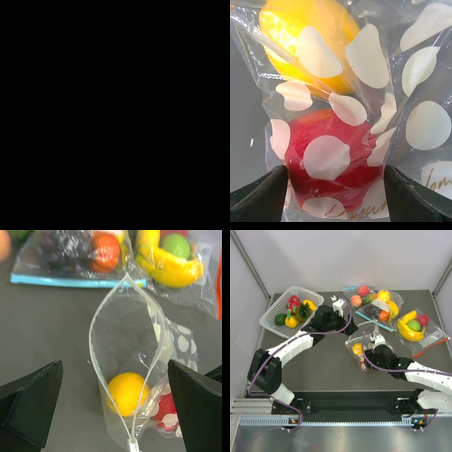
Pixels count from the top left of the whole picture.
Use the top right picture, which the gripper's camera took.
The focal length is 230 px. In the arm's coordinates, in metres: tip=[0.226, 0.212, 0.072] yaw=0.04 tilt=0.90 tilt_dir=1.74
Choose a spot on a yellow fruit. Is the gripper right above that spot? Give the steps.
Yellow fruit: pixel (301, 29)
Going straight down, the gripper lands at: (335, 169)
Offset right in the picture ≈ -0.019 m
Offset up in the picture ≈ 0.087 m
Picture right, in the arm's axes = (cos(yaw), sin(yaw)) = (cos(0.04), sin(0.04)) = (0.999, 0.040)
Picture up, in the arm's axes = (-sin(yaw), cos(yaw)) = (-0.040, 0.999)
Move = offset right * picture right + offset up * picture up = -0.019 * (0.999, 0.040) + 0.087 * (-0.040, 0.999) = (-0.022, 0.086) m
New position = tip + move = (0.226, 0.212) + (-0.022, 0.086) = (0.204, 0.298) m
Length of the move = sqrt((-0.022)^2 + 0.086^2) = 0.089 m
Lined up (within 0.02 m)? 0.089 >= 0.02, so no
